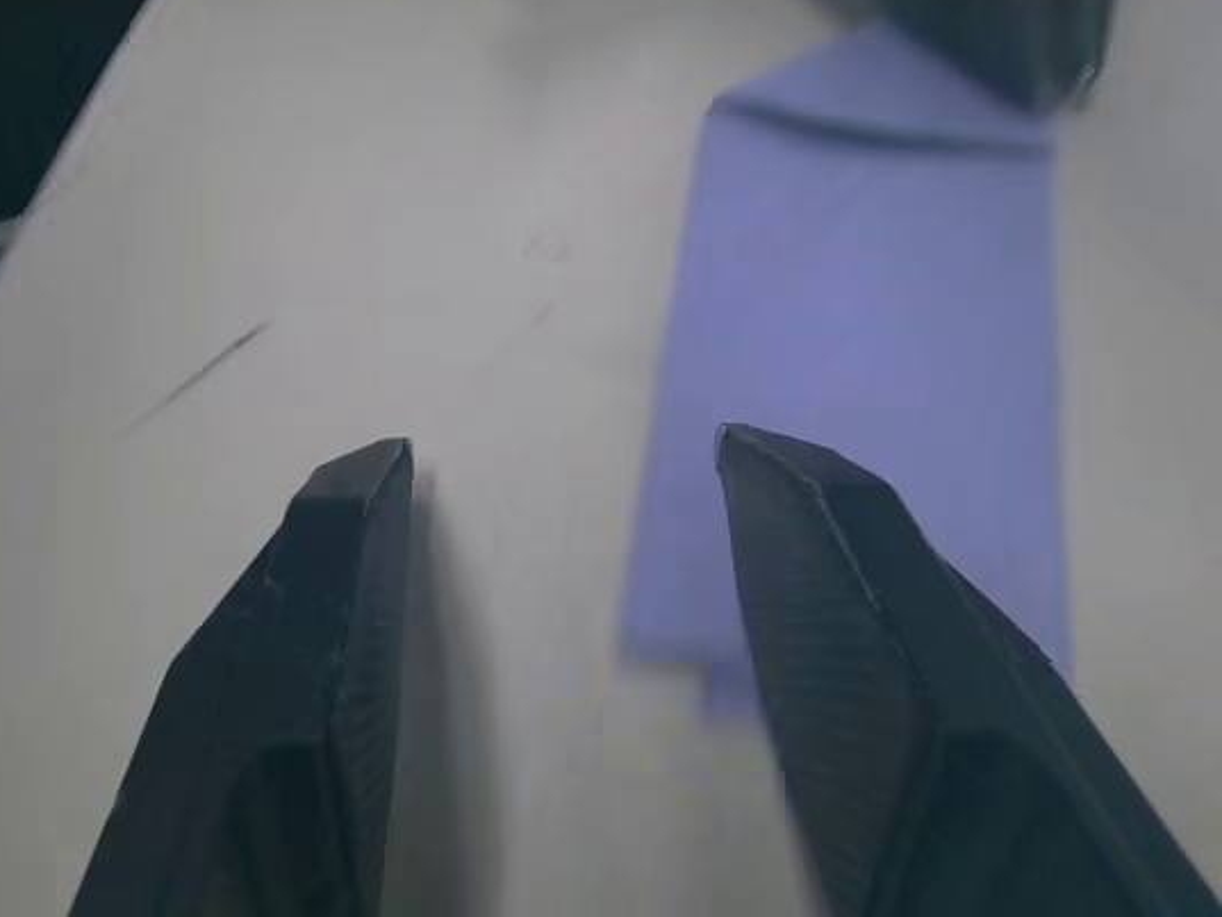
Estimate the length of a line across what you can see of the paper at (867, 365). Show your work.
Actual size ≈ 5.0 cm
Edge pixels: (660, 373), (1056, 359)
Size in the image = sqrt((1056 - 660)^2 + (373 - 359)^2) = 396 px
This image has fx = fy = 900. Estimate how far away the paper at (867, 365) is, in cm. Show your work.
Depth = focal length * actual size / size in the image = 900 * 5.0 / 396 = 11.4 cm
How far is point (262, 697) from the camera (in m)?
0.061
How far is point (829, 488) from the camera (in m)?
0.075
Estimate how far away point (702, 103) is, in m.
0.138
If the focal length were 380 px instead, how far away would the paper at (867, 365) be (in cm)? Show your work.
Depth = focal length * actual size / size in the image = 380 * 5.0 / 396 = 4.8 cm
